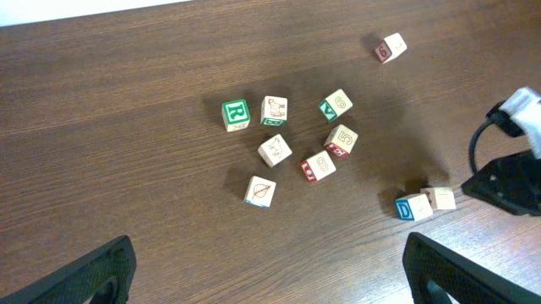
Input: Looking down the gripper's axis, how far ahead of the tips is the green-marked cube at pixel <235, 112>? In centimetres, please. Don't use digits.
Output: Twenty-six centimetres
Input: left or right of the gripper, the green-marked cube at pixel <235, 112>?
Output: Left
